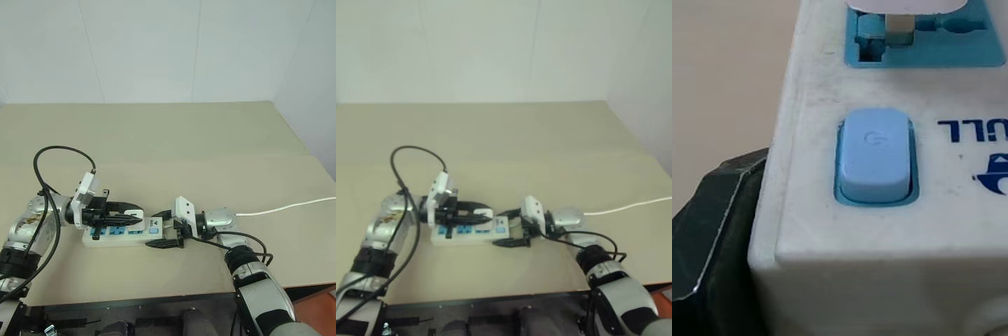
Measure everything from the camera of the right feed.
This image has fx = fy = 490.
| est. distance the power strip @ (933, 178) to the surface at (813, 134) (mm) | 21 |
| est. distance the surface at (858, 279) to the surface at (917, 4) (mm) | 45 |
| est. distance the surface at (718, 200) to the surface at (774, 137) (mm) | 15 |
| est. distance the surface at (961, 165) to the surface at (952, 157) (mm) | 2 |
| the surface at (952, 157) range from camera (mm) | 74 |
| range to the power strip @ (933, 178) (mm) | 72 |
